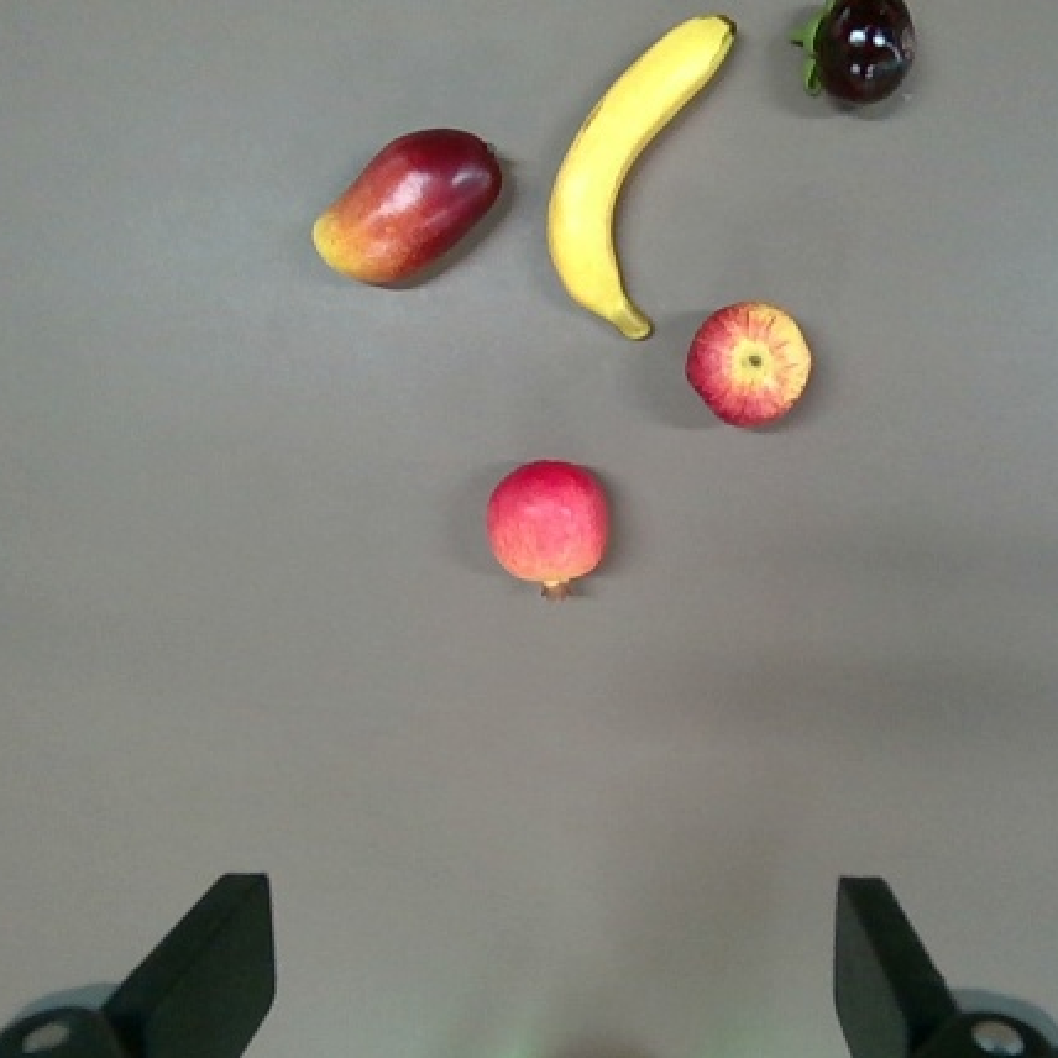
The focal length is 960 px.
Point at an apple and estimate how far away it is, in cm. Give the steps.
Pixel: (750, 357)
Edges: (706, 318), (792, 404)
Apparent size = sqrt((792 - 706)**2 + (404 - 318)**2) = 122 px
Physical size ~ 7.1 cm
Depth = focal length * physical size / apparent size = 960 * 7.1 / 122 = 55.9 cm
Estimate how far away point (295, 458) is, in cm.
64.8
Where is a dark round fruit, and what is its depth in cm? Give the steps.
Pixel: (861, 45)
Edges: (807, 44), (913, 44)
Apparent size = 913 - 807 = 106 px
Physical size ~ 5.9 cm
Depth = focal length * physical size / apparent size = 960 * 5.9 / 106 = 53.4 cm
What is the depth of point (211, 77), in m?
0.60
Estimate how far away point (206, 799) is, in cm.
69.7
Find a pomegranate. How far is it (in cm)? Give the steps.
Pixel: (547, 517)
Edges: (505, 478), (594, 567)
Apparent size = sqrt((594 - 505)**2 + (567 - 478)**2) = 126 px
Physical size ~ 7.8 cm
Depth = focal length * physical size / apparent size = 960 * 7.8 / 126 = 59.4 cm
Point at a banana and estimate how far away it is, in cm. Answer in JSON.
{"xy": [681, 65], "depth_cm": 55.6}
